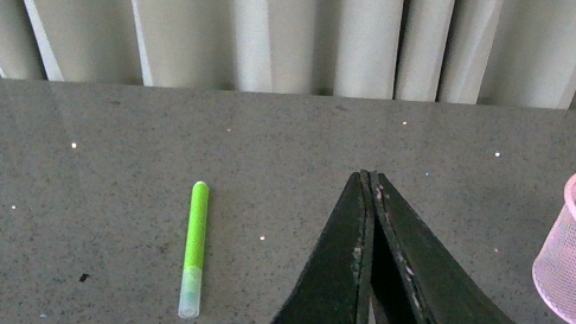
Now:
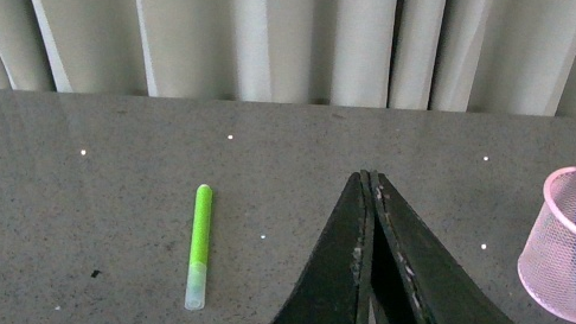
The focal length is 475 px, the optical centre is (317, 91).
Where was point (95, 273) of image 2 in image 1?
[83, 277]
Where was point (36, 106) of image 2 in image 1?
[25, 95]
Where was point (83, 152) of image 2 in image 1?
[74, 145]
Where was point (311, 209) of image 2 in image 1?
[313, 208]
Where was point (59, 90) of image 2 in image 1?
[50, 79]
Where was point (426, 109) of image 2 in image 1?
[434, 101]
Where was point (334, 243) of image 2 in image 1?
on the gripper
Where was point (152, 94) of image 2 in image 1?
[147, 83]
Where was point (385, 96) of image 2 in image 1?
[392, 87]
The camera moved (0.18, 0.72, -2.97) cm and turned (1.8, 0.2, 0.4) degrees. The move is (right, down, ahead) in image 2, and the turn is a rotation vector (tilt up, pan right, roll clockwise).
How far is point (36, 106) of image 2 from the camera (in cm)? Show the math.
Match in image 1: (25, 95)
Lens distortion: small
Corrected for the turn = (25, 95) rotated by (-1.8, -0.2, -0.4) degrees = (23, 112)
Parallax in x = 23 - 36 = -13 px
Pixels from centre = 23 - 317 = -294 px
Depth = (focal length * move right - pixels from centre * move ahead) / parallax = (475 * 0.18 - (-294) * (-2.97)) / (-13) = (85.5 - 873.18) / (-13) = -787.68 / (-13) = 60.6 cm
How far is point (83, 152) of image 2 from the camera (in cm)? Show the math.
Match in image 1: (74, 145)
Lens distortion: small
Corrected for the turn = (74, 145) rotated by (-1.8, -0.2, -0.4) degrees = (71, 162)
Parallax in x = 71 - 83 = -12 px
Pixels from centre = 71 - 317 = -246 px
Depth = (focal length * move right - pixels from centre * move ahead) / parallax = (475 * 0.18 - (-246) * (-2.97)) / (-12) = (85.5 - 730.62) / (-12) = -645.12 / (-12) = 53.8 cm
